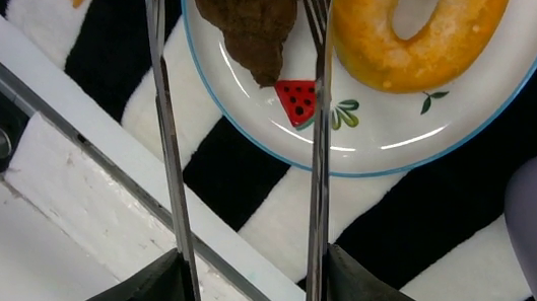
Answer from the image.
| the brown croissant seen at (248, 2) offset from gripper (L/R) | left by 0.5 cm |
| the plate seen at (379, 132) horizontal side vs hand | right |
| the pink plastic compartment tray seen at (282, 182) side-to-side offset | no pink plastic compartment tray in this image |
